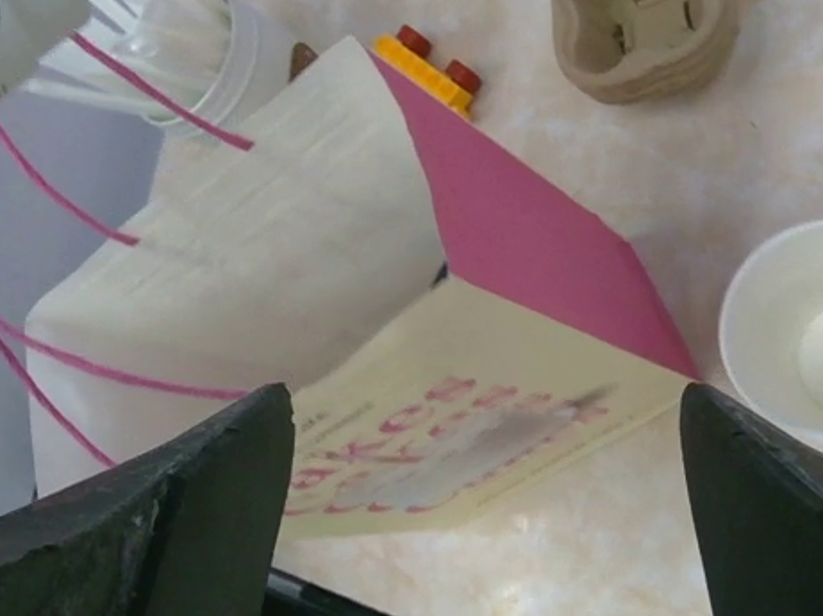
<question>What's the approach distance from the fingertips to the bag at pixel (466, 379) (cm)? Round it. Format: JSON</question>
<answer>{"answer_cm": 9}</answer>
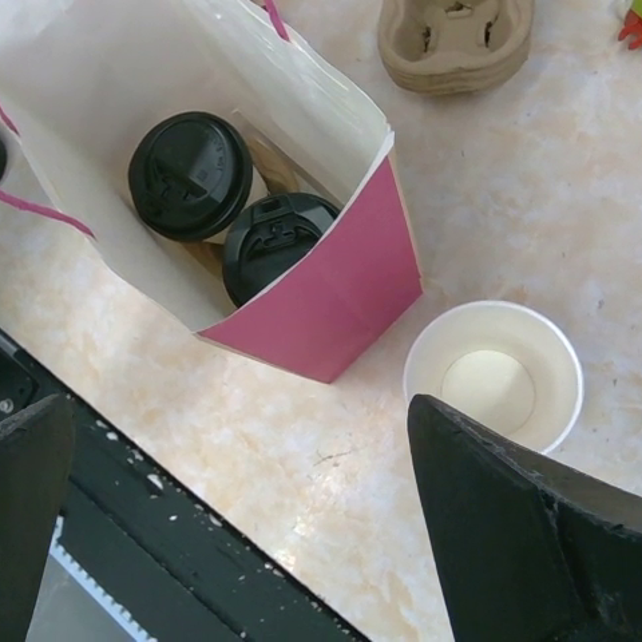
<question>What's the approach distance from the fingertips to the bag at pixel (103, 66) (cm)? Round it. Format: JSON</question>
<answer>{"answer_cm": 27}</answer>
